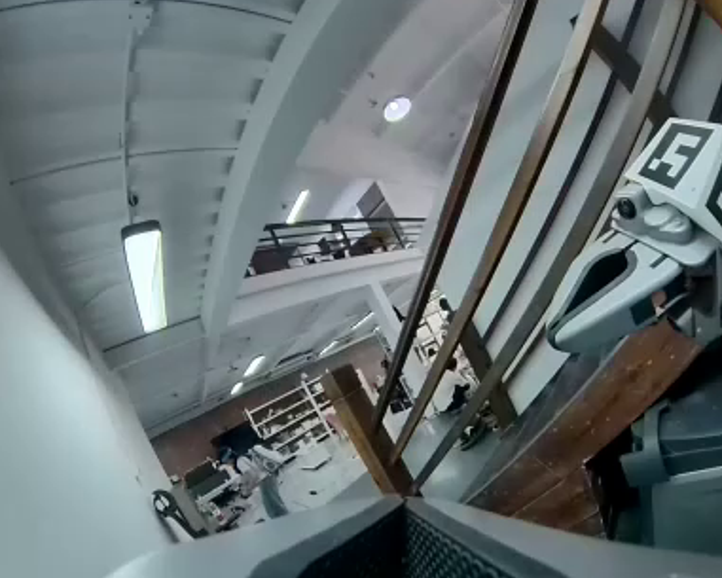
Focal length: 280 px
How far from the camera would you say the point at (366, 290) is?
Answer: 468 cm
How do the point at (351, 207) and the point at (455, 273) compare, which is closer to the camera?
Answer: the point at (455, 273)
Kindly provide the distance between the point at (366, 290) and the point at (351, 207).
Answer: 324 cm
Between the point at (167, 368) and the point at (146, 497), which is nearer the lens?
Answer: the point at (146, 497)
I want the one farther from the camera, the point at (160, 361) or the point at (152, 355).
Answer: the point at (160, 361)
